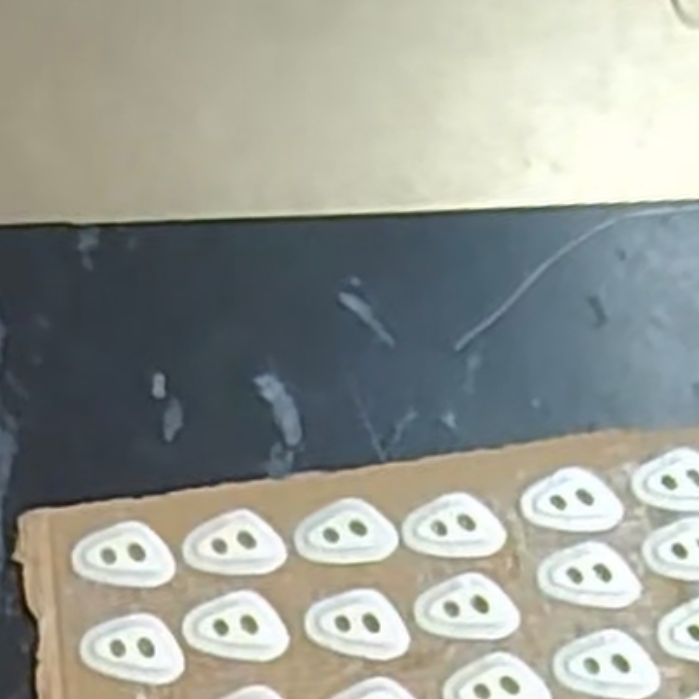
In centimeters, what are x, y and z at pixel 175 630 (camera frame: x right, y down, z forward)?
(-4.4, 7.1, 33.4)

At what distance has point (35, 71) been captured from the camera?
0.416 meters

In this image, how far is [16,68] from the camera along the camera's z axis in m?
0.417

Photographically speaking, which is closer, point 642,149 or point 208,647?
point 208,647

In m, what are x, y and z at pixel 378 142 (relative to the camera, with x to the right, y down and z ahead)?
(0.009, -0.062, 0.406)

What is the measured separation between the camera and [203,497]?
0.347m

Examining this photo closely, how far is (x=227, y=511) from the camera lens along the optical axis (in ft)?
1.132

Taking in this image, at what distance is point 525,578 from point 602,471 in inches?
1.42

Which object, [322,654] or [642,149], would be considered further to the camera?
[642,149]

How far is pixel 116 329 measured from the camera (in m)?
0.365

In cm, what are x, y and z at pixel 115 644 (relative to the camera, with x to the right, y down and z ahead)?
(-5.9, 7.4, 33.1)

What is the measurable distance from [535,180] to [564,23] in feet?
0.187

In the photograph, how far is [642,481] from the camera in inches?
13.82

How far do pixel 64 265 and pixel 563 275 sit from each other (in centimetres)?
13.8

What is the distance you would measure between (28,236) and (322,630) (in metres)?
0.136

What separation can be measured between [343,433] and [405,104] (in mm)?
114

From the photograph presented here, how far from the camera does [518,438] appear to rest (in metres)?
0.357

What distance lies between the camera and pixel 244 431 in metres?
0.355

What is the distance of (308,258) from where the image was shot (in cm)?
37.3

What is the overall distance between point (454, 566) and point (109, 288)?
12.2cm
